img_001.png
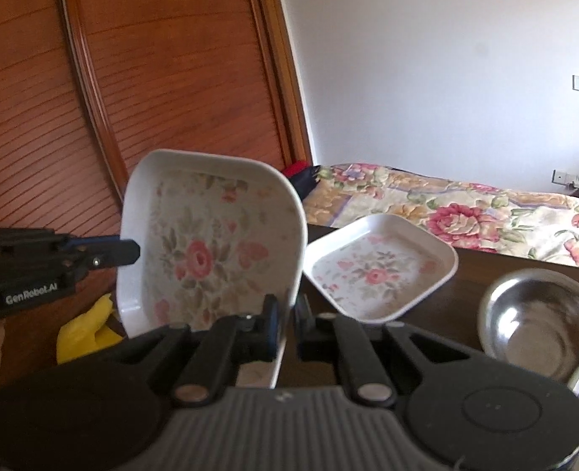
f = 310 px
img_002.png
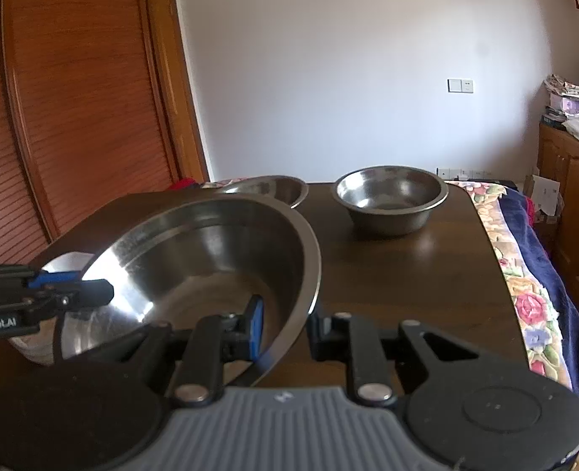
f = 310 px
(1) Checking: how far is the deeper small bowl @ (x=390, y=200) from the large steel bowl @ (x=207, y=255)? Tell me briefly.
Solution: roughly 24 centimeters
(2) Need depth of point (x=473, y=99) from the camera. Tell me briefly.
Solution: Around 151 centimeters.
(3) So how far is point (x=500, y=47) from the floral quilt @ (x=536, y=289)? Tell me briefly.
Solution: That's roughly 155 centimeters.
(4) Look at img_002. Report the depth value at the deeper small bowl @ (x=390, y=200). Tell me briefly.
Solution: It's 35 centimeters away.
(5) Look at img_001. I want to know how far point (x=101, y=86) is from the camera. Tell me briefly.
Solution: Its depth is about 58 centimeters.
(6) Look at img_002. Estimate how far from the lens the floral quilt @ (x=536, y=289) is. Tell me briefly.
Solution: It's 60 centimeters away.
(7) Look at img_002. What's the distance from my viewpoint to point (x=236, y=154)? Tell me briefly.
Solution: Depth: 229 centimeters.
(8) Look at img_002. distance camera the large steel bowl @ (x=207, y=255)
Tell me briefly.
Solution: About 20 centimeters.
